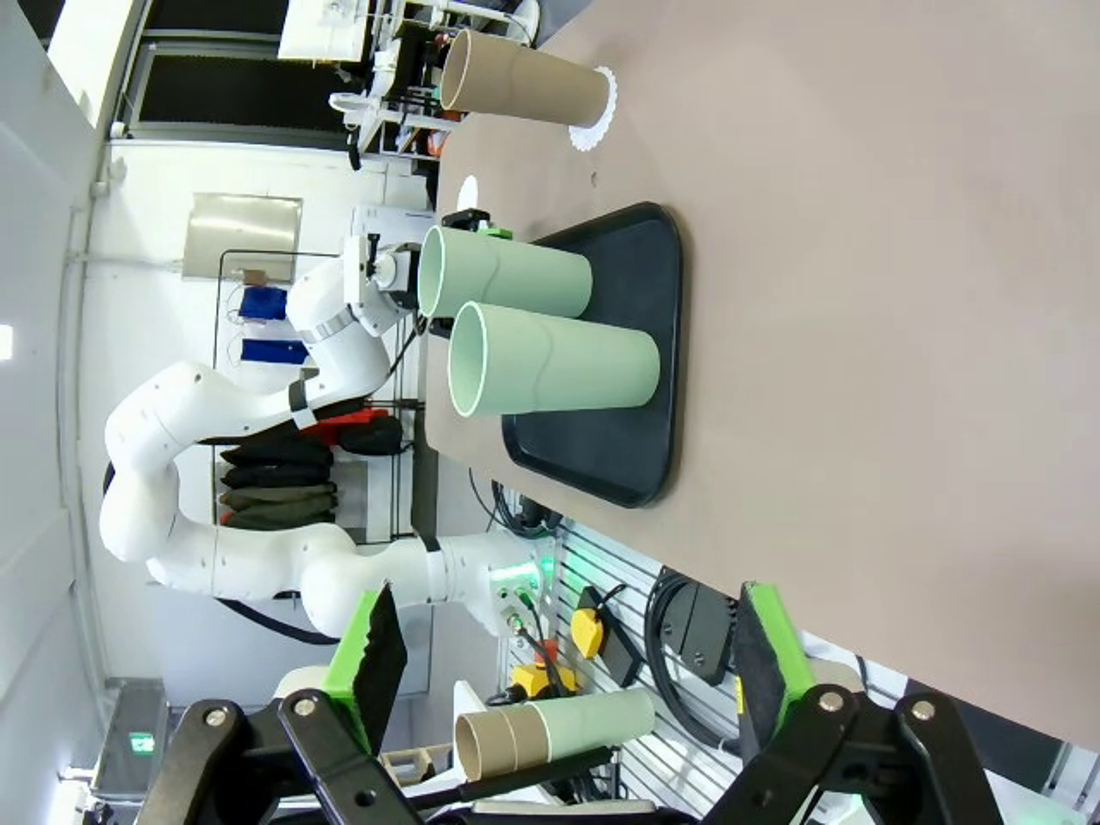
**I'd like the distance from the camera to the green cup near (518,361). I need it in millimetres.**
442 mm

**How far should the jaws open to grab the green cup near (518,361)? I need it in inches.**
2.8 in

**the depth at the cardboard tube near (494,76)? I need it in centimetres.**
51.1 cm

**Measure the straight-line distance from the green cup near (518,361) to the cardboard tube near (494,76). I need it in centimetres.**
29.0 cm

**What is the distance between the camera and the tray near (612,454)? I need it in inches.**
22.6 in

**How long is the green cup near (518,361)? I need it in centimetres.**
17.2 cm

